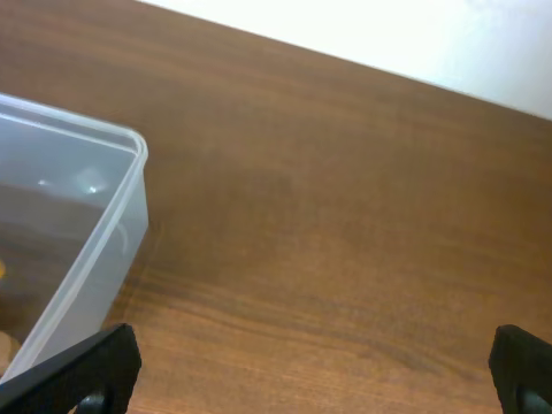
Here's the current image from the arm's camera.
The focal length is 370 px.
**Question:** Should you shift left or right to be lined up with the container at column 46, row 184? Format: JSON
**Answer:** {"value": "left"}

**Question:** How much more forward travel do the fingers need to be level with the container at column 46, row 184? Answer in cm. Format: JSON
**Answer:** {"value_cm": 22.1}

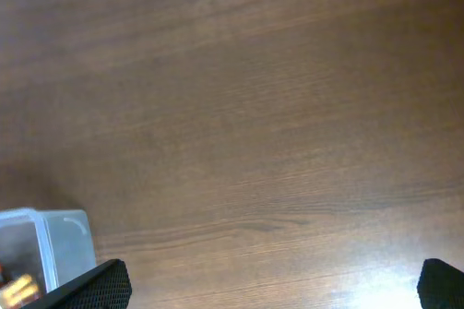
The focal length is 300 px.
**Question:** Should you shift left or right to be lined up with the container at column 49, row 229? Format: JSON
**Answer:** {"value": "left"}

**Question:** How much more forward travel do the fingers need to be level with the container at column 49, row 229? Answer in cm. Format: JSON
**Answer:** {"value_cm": 20.4}

